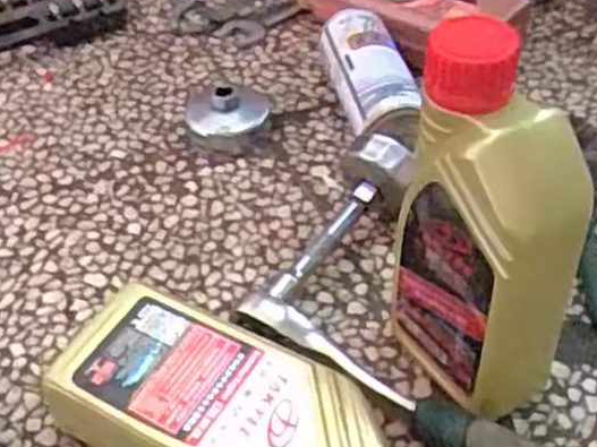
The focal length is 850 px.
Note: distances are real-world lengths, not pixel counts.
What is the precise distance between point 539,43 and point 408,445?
0.48m

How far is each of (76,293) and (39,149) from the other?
0.579ft

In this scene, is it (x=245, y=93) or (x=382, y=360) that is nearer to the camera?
(x=382, y=360)

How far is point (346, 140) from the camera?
76.2 centimetres

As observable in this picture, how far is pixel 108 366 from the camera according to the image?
0.52m

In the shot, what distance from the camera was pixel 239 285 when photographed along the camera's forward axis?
2.090 ft

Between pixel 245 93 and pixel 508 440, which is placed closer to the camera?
pixel 508 440

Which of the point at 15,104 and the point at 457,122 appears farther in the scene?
the point at 15,104

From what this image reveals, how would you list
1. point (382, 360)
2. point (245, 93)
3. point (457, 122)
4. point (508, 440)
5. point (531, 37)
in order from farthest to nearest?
point (531, 37), point (245, 93), point (382, 360), point (508, 440), point (457, 122)

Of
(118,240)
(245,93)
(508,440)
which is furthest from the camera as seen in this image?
(245,93)

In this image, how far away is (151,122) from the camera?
774mm

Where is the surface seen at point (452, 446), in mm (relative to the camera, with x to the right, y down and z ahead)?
(93, 135, 524)

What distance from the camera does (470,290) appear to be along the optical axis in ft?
1.60

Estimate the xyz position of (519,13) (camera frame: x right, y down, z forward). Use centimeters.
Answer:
(21.1, -20.2, 81.6)

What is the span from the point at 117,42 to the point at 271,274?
1.130ft

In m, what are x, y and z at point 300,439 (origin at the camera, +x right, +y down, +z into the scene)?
(0.001, 0.119, 0.476)

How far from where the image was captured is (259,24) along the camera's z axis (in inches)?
34.85

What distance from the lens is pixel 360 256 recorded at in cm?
65.4

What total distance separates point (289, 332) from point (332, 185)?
181 mm

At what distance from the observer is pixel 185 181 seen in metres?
0.72

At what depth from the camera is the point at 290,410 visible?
49.3 cm

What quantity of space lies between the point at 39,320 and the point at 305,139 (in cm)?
27.6

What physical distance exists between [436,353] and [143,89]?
40.2cm
